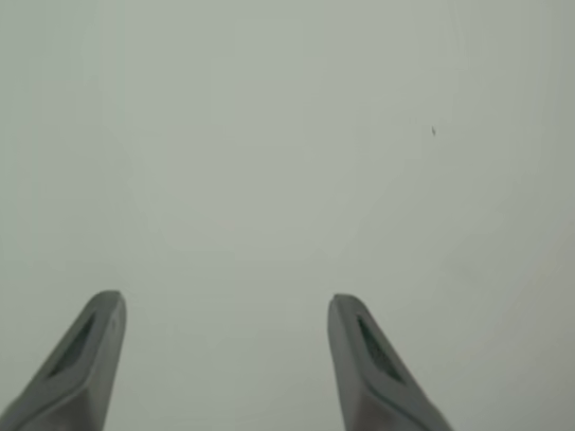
How far from the camera would you say the spot at pixel (150,31) is?
(A) 60.8 centimeters
(B) 29.1 centimeters
Answer: (A) 60.8 centimeters
Using depth, how far is the spot at pixel (150,31) from the spot at pixel (84,164)?
(A) 17.8 centimeters
(B) 57.1 centimeters
(C) 31.9 centimeters
(D) 102.1 centimeters
Answer: (A) 17.8 centimeters
How far away does the spot at pixel (526,91) sit from the point where this was shot?
(A) 27.8 centimeters
(B) 6.3 centimeters
(C) 13.2 centimeters
(D) 58.4 centimeters
Answer: (D) 58.4 centimeters
How much distance separates the camera from the spot at pixel (84,164)?
(A) 303.1 centimeters
(B) 64.0 centimeters
(C) 139.3 centimeters
(D) 29.4 centimeters
Answer: (B) 64.0 centimeters
What's the camera's distance to the spot at pixel (221,178)?
(A) 28.7 centimeters
(B) 62.8 centimeters
Answer: (B) 62.8 centimeters
Tell me how far into the scene the spot at pixel (161,99) sits, measured from the camera.
(A) 24.6 centimeters
(B) 39.0 centimeters
(C) 62.0 centimeters
(D) 15.5 centimeters
Answer: (C) 62.0 centimeters
Does the spot at pixel (103,228) lie beyond 80 centimeters of the camera?
(A) No
(B) Yes
Answer: (A) No
